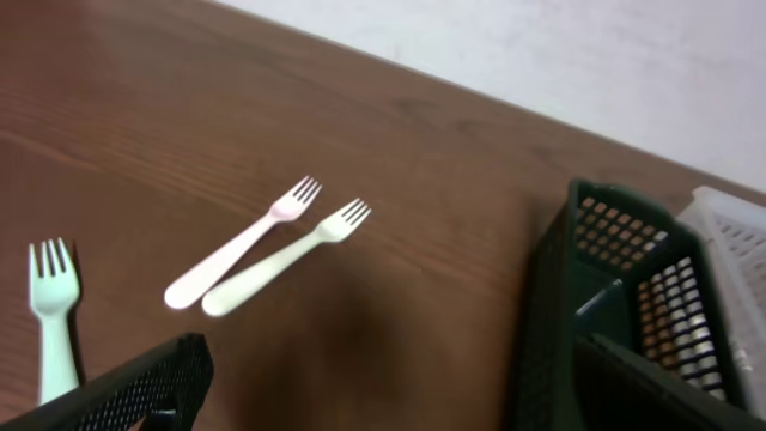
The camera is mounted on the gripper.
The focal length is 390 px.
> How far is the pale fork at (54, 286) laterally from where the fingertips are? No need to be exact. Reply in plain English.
22 centimeters to the left, more or less.
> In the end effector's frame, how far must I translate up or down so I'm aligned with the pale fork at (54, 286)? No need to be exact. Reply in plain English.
Shift 8 centimeters down.
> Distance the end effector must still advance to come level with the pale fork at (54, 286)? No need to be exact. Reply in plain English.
14 centimeters from the fingertips.
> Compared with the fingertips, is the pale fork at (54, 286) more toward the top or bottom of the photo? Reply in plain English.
The pale fork at (54, 286) is closer to the top edge than the fingertips.
